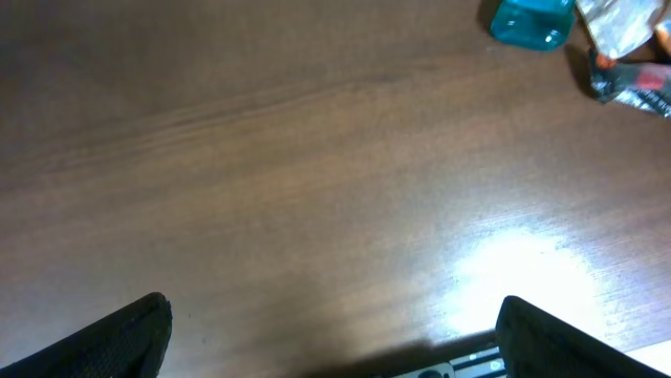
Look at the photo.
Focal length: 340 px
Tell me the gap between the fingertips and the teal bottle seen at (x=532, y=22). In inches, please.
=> 16.3 in.
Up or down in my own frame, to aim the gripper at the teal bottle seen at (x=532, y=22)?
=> Up.
